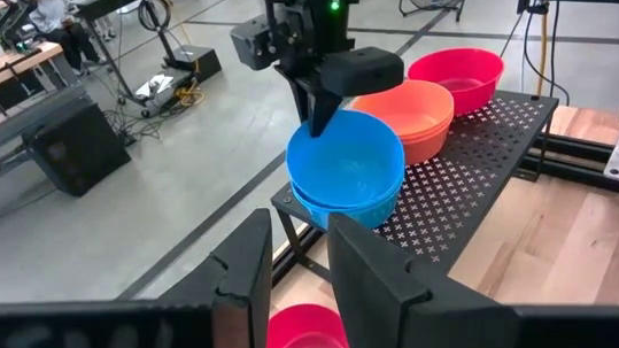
- Is the perforated dark plate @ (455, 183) left or right of the gripper, and by how much?
- Right by 19.3 cm
- Could you work out how far sideways the hand needs to shift to line up with the blue bowl @ (346, 164)?
- Right by 8.0 cm
